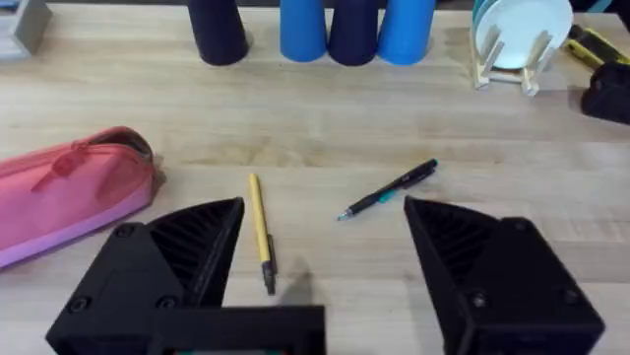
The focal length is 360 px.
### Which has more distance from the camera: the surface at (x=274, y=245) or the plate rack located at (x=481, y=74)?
plate rack located at (x=481, y=74)

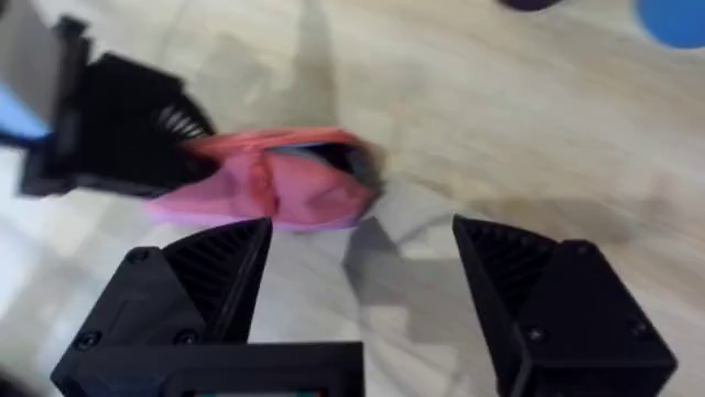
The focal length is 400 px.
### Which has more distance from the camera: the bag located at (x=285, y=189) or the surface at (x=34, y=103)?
bag located at (x=285, y=189)

